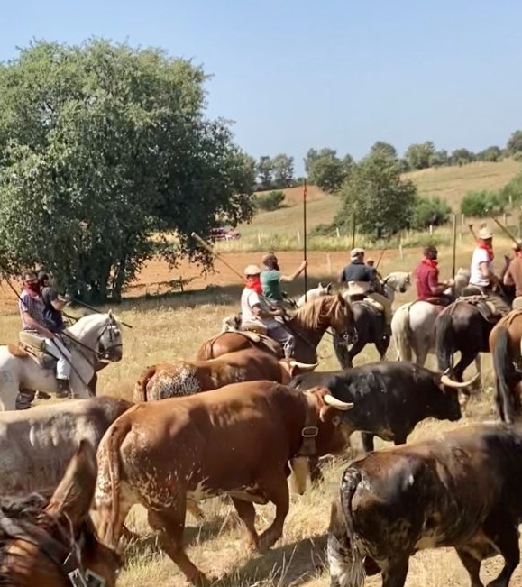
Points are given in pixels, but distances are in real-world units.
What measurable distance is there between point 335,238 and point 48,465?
141 ft

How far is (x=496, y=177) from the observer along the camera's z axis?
75451 millimetres

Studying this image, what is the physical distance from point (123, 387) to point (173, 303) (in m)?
19.2

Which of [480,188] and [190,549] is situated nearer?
[190,549]

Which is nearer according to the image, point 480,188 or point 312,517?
point 312,517

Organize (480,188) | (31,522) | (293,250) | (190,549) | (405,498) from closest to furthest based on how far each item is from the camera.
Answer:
(31,522) < (405,498) < (190,549) < (293,250) < (480,188)

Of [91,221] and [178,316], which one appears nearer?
[178,316]

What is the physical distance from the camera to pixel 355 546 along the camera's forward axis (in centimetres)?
519

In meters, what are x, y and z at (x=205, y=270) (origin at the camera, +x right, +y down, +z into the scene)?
(-2.35, -0.94, 33.85)

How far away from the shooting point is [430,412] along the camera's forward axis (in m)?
9.10

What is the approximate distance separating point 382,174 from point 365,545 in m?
41.2

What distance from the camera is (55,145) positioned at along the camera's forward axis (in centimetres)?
2892

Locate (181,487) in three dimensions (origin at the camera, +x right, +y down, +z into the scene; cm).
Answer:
(-66, 162, 666)

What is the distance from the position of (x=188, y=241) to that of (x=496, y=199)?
1165 inches

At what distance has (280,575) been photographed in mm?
6704

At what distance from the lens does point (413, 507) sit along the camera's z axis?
17.1 feet

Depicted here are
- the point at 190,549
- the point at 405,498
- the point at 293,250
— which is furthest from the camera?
the point at 293,250

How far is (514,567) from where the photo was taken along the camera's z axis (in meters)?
5.71

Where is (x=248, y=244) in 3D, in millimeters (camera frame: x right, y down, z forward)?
(-807, -3093, 51340)

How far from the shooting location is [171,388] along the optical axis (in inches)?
346

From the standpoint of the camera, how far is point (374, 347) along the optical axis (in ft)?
57.3

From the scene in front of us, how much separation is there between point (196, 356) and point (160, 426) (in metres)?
4.60

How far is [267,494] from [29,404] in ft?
16.9
